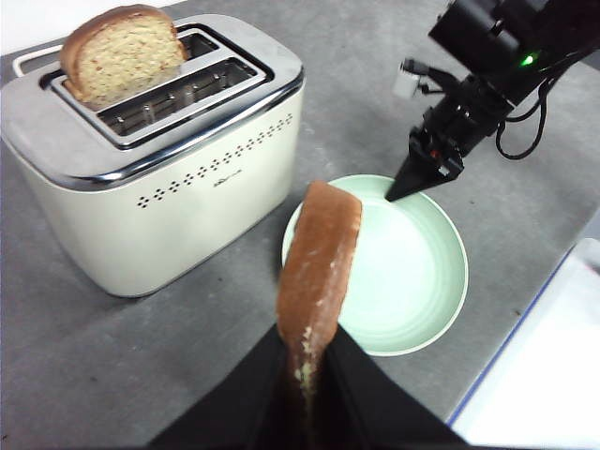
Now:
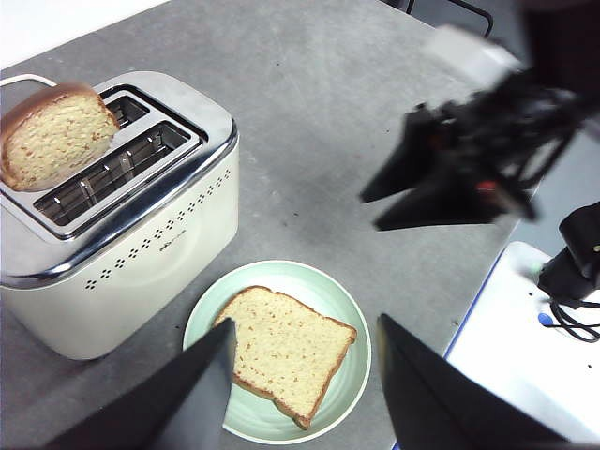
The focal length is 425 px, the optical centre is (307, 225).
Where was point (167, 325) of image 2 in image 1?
[210, 276]
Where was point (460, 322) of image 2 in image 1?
[523, 312]
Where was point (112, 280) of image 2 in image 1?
[164, 205]
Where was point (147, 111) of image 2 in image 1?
[216, 48]
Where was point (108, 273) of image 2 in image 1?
[161, 194]
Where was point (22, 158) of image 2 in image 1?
[92, 72]
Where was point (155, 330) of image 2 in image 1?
[198, 279]
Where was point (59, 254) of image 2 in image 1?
[115, 161]
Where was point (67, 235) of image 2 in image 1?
[126, 146]
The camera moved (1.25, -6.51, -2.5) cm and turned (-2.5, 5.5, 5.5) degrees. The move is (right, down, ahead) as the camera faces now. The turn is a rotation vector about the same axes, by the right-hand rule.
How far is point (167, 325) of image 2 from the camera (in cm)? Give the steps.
In image 1: (210, 276)
Lens distortion: small
Without the rotation = (210, 276) rotated by (2.5, -5.5, -5.5) degrees = (171, 270)
Disparity in y = 270 − 325 = -55 px
Pixels from centre = 270 − 225 = 45 px
Depth = (focal length × move down − pixels from centre × move ahead) ÷ disparity = (425 × (-6.51) − 45 × (-2.5)) ÷ (-55) = (-2766.75 − (-112.5)) ÷ (-55) = -2654.25 ÷ (-55) = 48.3 cm
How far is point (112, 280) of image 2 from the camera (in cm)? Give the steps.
In image 1: (164, 205)
Lens distortion: small
Without the rotation = (164, 205) rotated by (2.5, -5.5, -5.5) degrees = (114, 202)
Disparity in y = 202 − 280 = -78 px
Pixels from centre = 202 − 225 = -23 px
Depth = (focal length × move down − pixels from centre × move ahead) ÷ disparity = (425 × (-6.51) − (-23) × (-2.5)) ÷ (-78) = (-2766.75 − 57.5) ÷ (-78) = -2824.25 ÷ (-78) = 36.2 cm
